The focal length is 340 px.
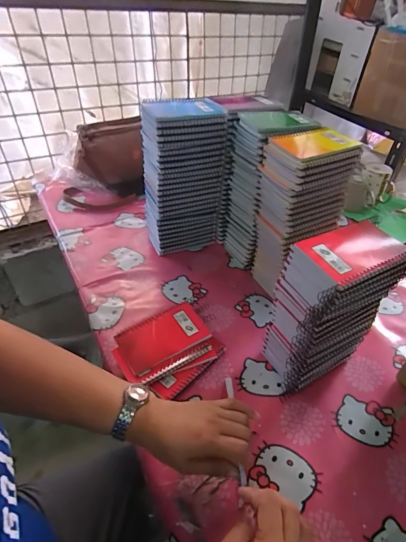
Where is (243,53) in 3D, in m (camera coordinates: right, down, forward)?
(0.134, -0.688, 1.105)

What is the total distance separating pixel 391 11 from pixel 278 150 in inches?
31.48

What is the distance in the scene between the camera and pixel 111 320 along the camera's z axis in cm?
61.8

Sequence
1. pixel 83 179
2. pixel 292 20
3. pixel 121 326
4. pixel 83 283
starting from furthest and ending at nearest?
pixel 292 20, pixel 83 179, pixel 83 283, pixel 121 326

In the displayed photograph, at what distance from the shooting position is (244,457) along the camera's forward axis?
0.354 m

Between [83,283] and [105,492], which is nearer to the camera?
[105,492]

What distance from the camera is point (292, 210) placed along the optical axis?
1.784ft

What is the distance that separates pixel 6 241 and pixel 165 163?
0.698 m

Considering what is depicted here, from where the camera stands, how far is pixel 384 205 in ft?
3.056

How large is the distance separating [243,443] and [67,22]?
3.234 feet

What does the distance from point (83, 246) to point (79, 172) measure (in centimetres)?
25.3

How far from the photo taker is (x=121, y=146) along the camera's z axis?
3.018ft

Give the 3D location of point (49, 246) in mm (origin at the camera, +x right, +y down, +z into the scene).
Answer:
(-477, -71, 1120)

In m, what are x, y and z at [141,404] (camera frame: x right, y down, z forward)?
(-0.069, 0.154, 0.385)

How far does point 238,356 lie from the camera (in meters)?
0.557

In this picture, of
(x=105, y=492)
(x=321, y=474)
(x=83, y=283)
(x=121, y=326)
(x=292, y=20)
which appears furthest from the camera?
(x=292, y=20)

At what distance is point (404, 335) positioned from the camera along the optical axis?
0.591 metres

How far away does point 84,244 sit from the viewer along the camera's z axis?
0.781m

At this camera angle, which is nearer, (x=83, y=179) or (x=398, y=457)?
(x=398, y=457)

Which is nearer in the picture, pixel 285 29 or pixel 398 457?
pixel 398 457

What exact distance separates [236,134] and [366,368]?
1.538ft

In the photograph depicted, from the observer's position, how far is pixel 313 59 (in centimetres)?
111.2

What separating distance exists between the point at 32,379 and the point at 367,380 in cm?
47.9
